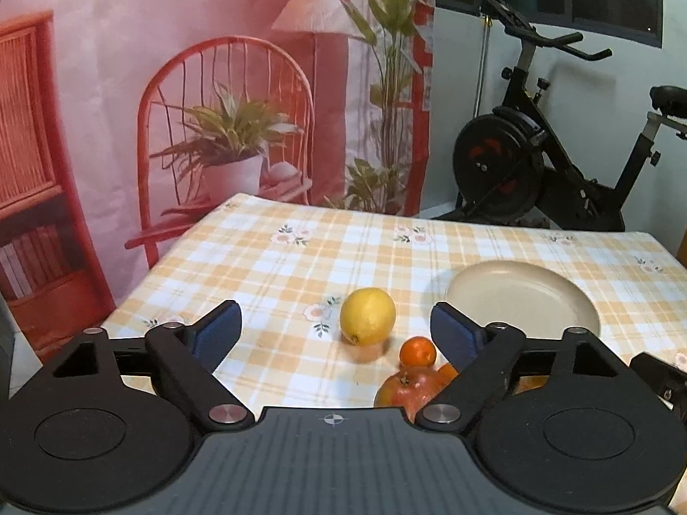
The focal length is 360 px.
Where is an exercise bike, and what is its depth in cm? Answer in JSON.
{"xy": [502, 174], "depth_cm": 141.0}
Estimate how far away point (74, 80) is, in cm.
43.3
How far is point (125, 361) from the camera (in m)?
0.084
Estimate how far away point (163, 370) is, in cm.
7.5
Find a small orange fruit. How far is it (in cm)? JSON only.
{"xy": [418, 351], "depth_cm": 31.3}
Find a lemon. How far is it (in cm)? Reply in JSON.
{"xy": [367, 316], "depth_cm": 33.6}
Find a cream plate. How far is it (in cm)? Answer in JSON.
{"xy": [526, 296], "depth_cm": 41.1}
